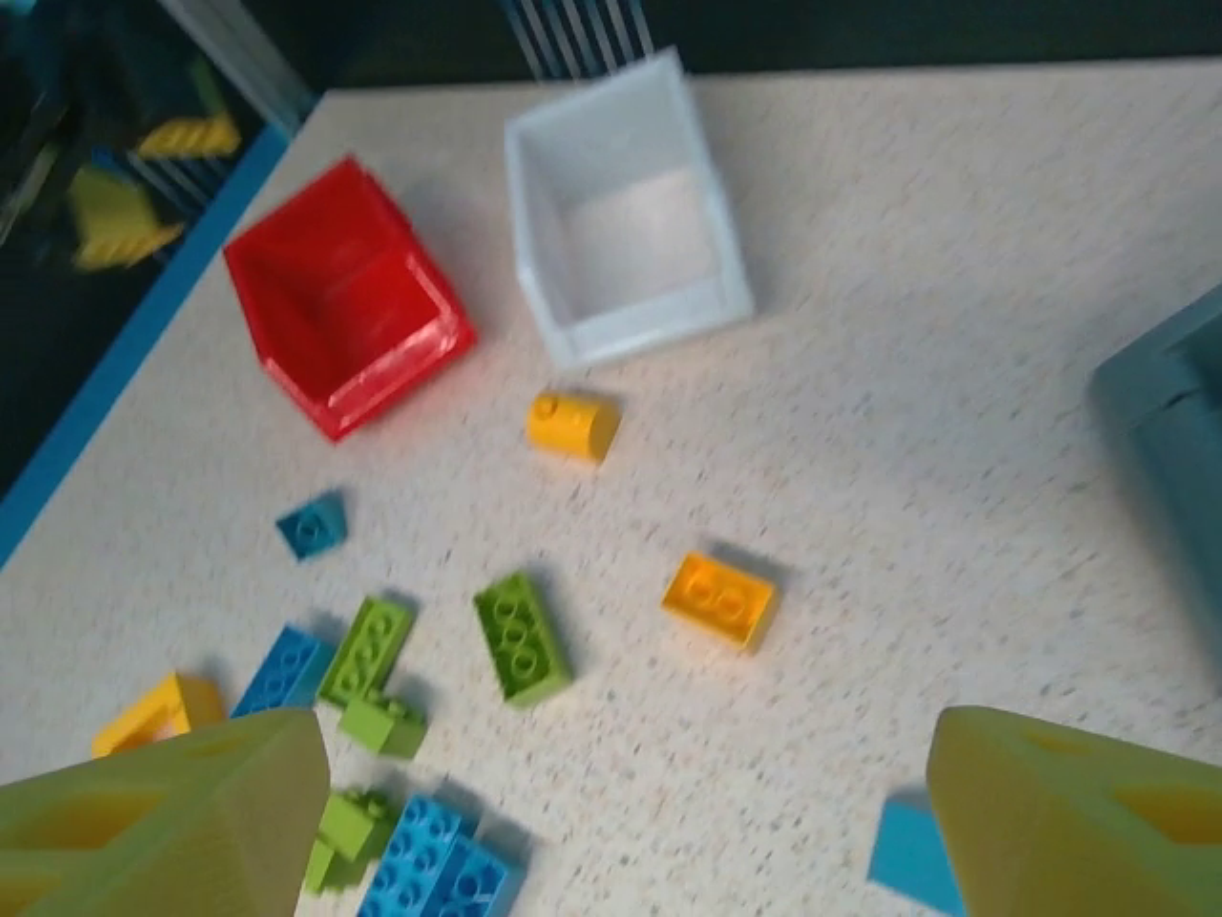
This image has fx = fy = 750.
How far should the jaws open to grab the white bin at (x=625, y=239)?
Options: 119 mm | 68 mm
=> 119 mm
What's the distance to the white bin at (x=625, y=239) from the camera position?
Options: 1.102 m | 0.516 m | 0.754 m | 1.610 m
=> 0.516 m
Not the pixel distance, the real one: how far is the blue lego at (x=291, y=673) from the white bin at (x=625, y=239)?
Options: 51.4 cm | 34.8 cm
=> 34.8 cm
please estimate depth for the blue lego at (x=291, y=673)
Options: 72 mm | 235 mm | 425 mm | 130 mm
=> 425 mm
